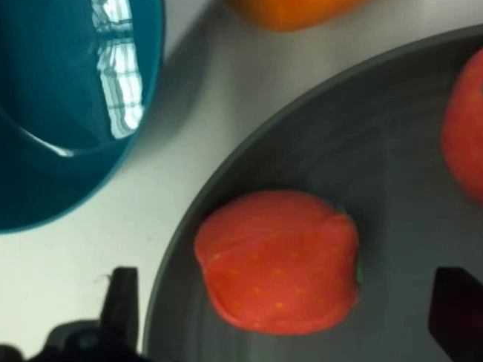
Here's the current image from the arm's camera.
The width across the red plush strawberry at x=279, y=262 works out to 0.05 m.
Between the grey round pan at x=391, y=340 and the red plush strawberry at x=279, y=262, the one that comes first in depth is the red plush strawberry.
